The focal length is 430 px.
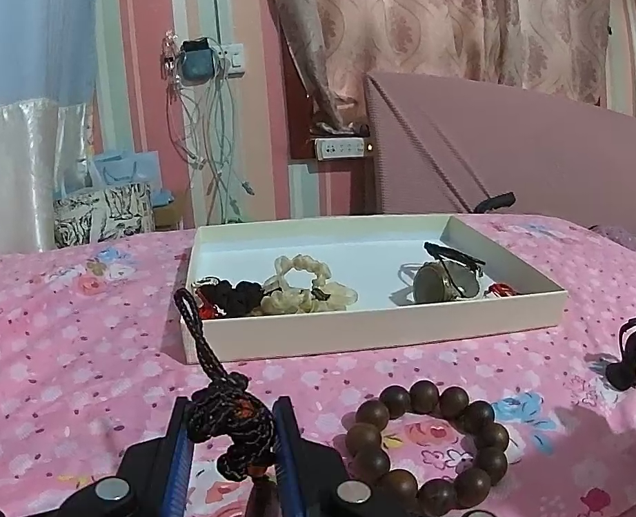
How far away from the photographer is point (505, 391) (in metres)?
0.260

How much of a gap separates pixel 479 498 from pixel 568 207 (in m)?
1.500

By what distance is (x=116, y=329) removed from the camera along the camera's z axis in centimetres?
32.1

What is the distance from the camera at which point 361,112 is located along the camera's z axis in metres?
1.229

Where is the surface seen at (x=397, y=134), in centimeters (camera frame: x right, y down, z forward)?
(23.6, -35.3, 117.2)

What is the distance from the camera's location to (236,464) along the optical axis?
10.2 cm

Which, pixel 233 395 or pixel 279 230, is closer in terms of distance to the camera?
pixel 233 395

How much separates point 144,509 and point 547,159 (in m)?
1.574

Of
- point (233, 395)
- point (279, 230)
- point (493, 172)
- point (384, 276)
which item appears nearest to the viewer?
point (233, 395)

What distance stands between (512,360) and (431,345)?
0.067 m

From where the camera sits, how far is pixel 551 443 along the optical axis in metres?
0.207

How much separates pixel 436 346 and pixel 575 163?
143.2 cm

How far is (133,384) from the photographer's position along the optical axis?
0.256m

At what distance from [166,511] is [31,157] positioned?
2.252 ft

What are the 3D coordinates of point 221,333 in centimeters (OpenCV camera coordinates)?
(-6.5, 5.0, 28.1)

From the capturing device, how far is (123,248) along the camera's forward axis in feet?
1.577

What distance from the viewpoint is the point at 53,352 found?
0.918ft

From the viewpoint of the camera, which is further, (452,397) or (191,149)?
(191,149)

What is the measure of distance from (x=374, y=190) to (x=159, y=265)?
88.9cm

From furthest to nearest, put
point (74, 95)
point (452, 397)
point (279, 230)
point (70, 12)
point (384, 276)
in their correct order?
point (74, 95) → point (70, 12) → point (279, 230) → point (384, 276) → point (452, 397)

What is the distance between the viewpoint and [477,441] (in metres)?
0.208

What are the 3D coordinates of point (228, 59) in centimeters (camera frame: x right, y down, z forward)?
(-22.3, -56.3, 108.3)
